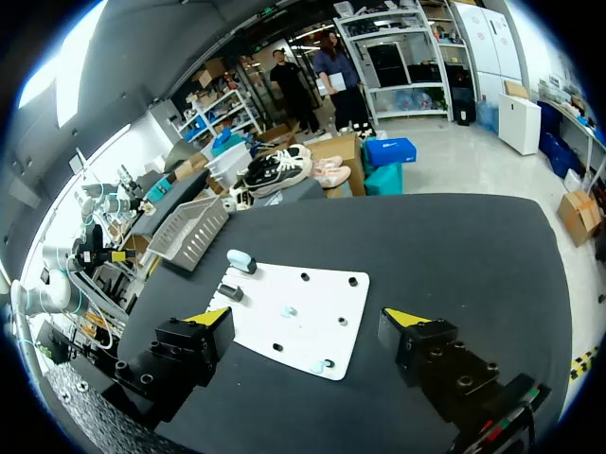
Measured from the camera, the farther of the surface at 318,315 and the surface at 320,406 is the surface at 318,315.
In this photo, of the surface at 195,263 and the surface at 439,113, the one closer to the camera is the surface at 195,263.
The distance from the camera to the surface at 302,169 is 77.8 cm.
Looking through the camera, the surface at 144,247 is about 251.7 cm away.
